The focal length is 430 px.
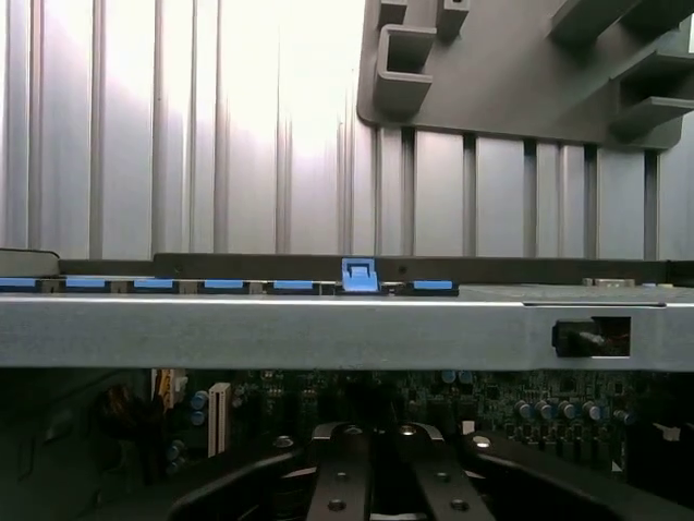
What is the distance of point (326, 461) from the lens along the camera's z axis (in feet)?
0.31

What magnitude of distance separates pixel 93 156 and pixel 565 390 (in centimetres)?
32.3

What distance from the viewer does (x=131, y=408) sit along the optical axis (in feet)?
0.61

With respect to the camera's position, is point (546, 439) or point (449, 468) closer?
point (449, 468)

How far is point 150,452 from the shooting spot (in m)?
0.23

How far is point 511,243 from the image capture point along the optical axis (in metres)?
0.28

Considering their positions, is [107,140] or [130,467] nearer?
[130,467]

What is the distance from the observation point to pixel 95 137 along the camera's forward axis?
0.27 metres

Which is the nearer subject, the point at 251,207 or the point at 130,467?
the point at 130,467

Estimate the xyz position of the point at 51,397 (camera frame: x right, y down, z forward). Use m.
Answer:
(-0.114, 0.053, 0.162)

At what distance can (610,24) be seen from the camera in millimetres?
255

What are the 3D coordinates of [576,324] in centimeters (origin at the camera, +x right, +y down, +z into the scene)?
(5.6, 1.6, 10.4)

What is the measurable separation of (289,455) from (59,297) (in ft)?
0.23

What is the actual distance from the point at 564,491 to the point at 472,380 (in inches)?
6.89

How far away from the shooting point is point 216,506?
81 mm

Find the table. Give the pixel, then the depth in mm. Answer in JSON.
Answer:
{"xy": [161, 130], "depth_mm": 269}

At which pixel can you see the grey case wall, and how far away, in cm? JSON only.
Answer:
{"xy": [325, 331], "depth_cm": 10.3}

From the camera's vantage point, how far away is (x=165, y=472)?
0.798 feet

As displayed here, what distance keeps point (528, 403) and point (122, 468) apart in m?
0.23
